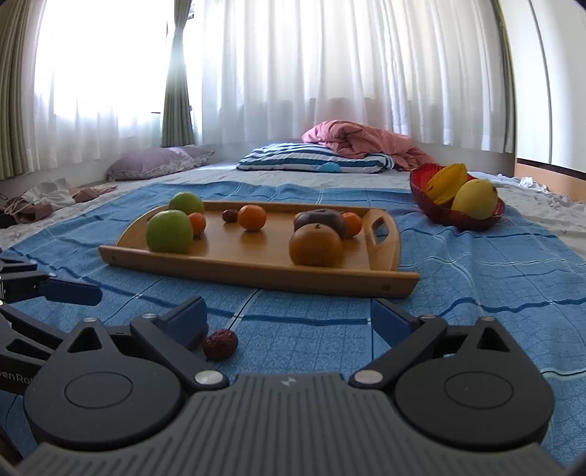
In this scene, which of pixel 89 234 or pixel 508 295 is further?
pixel 89 234

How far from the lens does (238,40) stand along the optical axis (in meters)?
1.509

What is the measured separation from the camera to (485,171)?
143.2 centimetres

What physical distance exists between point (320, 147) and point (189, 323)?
3.956 ft

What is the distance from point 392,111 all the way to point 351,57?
0.437 metres

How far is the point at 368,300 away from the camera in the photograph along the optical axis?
238 millimetres

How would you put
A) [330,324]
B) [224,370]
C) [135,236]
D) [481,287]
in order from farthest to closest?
[135,236], [481,287], [330,324], [224,370]

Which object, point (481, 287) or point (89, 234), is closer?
point (481, 287)

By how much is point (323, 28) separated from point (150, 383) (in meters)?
1.913

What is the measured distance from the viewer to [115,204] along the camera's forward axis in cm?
59.1

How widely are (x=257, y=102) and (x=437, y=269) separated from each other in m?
1.696

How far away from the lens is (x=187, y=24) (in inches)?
57.23

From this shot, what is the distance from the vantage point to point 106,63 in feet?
3.421

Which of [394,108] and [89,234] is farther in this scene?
[394,108]

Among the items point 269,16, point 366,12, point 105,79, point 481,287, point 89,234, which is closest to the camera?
point 481,287

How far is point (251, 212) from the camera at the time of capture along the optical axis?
15.30 inches

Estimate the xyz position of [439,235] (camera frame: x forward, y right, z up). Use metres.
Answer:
(0.362, 0.220, -0.004)

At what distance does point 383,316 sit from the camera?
0.112 metres

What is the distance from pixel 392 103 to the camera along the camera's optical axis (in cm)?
147.3

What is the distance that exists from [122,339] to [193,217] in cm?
30.6

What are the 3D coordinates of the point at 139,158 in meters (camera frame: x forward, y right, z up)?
(1.272, -0.814, 0.400)

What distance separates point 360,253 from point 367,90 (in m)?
1.549

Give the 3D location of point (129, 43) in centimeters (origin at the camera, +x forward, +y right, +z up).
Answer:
(117.1, -100.4, 118.2)
